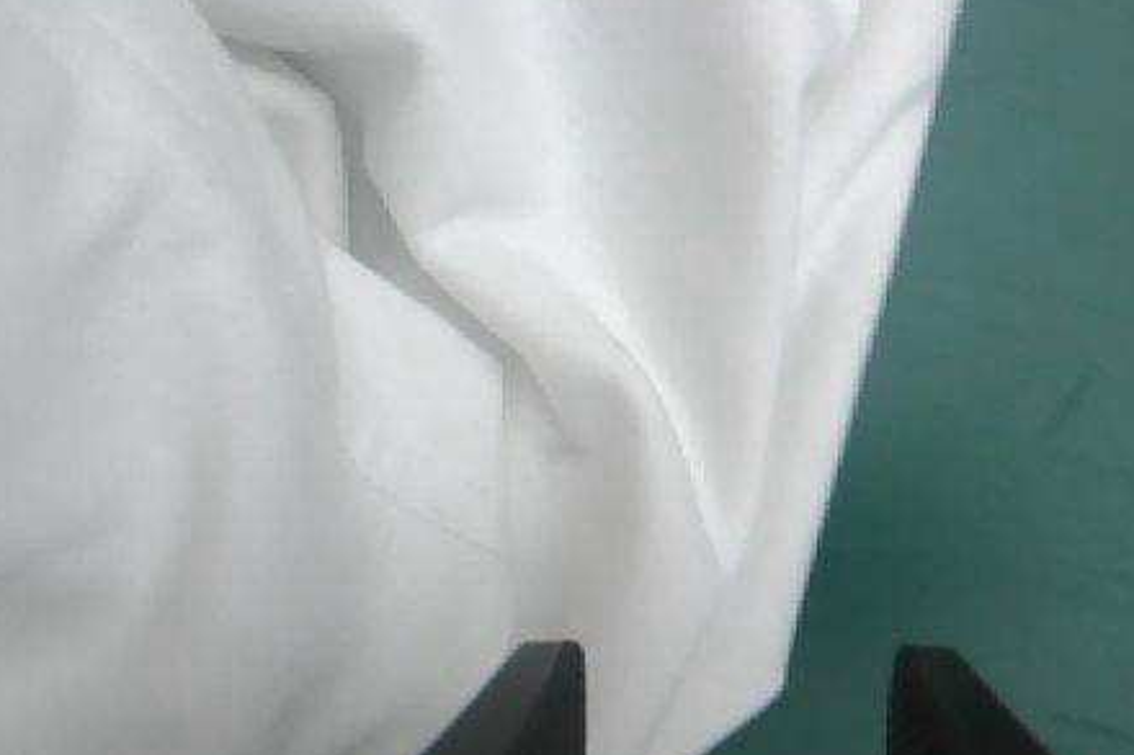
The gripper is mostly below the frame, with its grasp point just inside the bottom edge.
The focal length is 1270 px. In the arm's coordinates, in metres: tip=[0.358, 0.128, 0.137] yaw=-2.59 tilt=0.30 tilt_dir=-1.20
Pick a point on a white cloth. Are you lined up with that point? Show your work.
White cloth: at (403, 217)
Going straight down, the gripper lands at: (716, 632)
Error right in the picture ≈ -0.039 m
Error up in the picture ≈ 0.052 m
Picture right, in the arm's axes = (cos(yaw), sin(yaw)) = (cos(-2.59), sin(-2.59)) = (-0.852, -0.524)
Picture up, in the arm's axes = (-sin(yaw), cos(yaw)) = (0.524, -0.852)
Move = error right · picture right + error up · picture up = -0.039 · (-0.852, -0.524) + 0.052 · (0.524, -0.852) = (0.060, -0.024) m
Goal = tip + move = (0.358, 0.128) + (0.060, -0.024) = (0.418, 0.104) m
Distance to move = √(0.060² + (-0.024)²) = 0.065 m
Lined up (within 0.02 m)? 0.065 ≥ 0.02, so no
